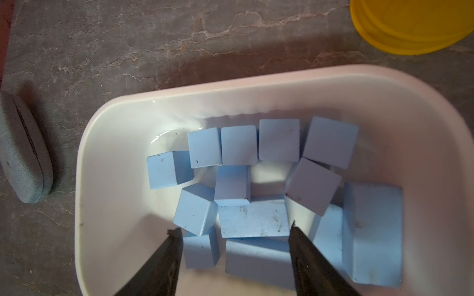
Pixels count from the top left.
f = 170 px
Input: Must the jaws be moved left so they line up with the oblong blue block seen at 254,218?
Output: No
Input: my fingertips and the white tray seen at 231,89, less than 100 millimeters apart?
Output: Yes
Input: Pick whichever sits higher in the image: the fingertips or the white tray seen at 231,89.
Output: The white tray seen at 231,89
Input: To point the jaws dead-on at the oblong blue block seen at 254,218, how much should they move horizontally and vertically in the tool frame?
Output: Right by 0.016 meters and down by 0.030 meters
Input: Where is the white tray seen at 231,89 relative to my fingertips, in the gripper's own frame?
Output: Left by 0.003 meters, up by 0.070 meters and forward by 0.044 meters
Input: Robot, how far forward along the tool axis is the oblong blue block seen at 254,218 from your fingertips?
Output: 0.040 meters
